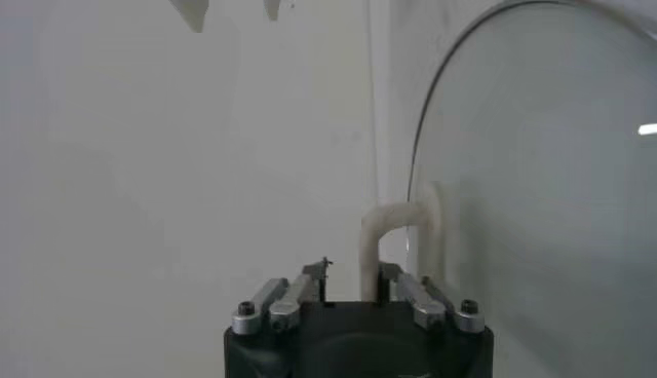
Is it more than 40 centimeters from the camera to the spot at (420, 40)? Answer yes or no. No
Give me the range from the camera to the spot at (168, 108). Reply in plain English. It's roughly 51.2 centimeters from the lens.
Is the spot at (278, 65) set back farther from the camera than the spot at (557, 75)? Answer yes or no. Yes
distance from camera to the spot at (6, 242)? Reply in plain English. 48.5 centimeters from the camera.
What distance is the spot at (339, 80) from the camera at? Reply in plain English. Around 54.7 centimeters.
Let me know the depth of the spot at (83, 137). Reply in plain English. 49.7 centimeters or so.
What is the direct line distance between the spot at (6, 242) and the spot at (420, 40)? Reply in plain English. My estimate is 61.7 centimeters.
